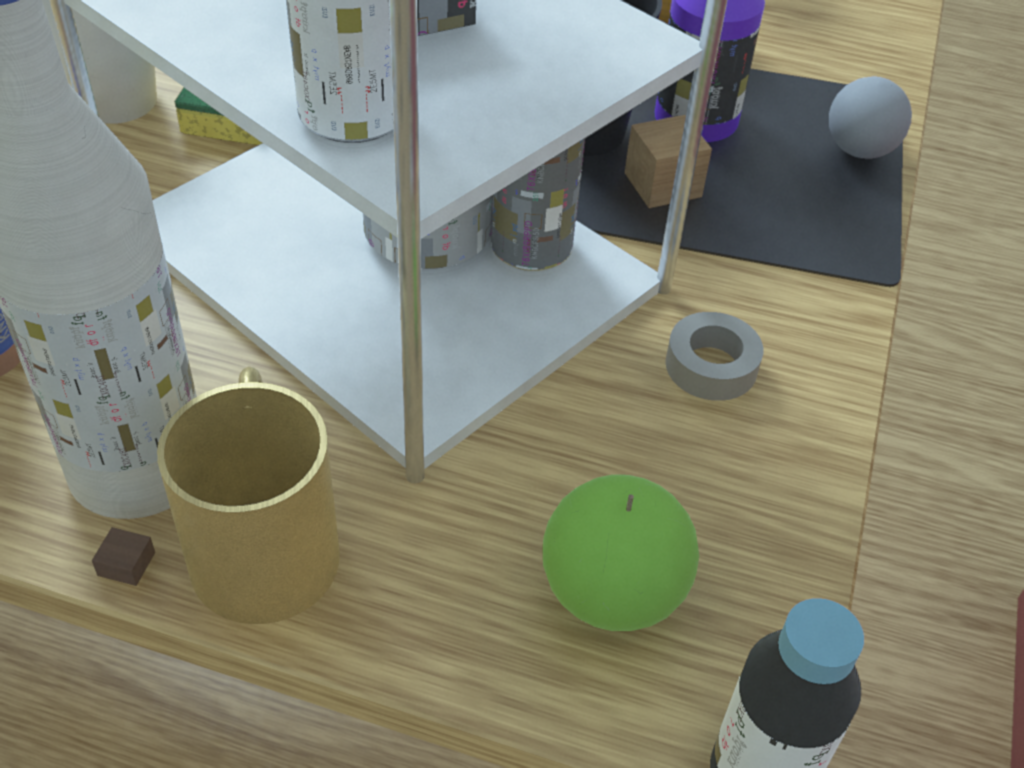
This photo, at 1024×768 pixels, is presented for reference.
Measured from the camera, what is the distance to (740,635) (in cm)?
59.9

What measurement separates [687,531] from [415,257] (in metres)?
0.182

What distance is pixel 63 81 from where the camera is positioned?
475mm

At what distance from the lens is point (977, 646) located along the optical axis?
156.7cm

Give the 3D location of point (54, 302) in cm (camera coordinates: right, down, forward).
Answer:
(-19.6, -3.5, 51.3)

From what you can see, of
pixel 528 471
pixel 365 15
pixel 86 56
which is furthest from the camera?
pixel 86 56

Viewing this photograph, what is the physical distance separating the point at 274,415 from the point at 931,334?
5.228 ft

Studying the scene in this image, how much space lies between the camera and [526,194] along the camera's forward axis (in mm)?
709

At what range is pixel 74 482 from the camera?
61.9 centimetres

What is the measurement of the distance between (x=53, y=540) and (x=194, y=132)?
1.141 ft

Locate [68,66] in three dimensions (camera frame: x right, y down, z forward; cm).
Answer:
(-25.4, -18.2, 68.6)

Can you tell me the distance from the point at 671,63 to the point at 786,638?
313mm

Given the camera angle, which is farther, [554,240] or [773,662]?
[554,240]

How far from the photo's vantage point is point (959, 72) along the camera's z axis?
2.489 metres

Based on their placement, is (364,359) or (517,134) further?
(364,359)

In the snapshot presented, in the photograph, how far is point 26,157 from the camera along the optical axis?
18.74 inches

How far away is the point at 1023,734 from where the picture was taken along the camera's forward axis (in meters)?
1.440
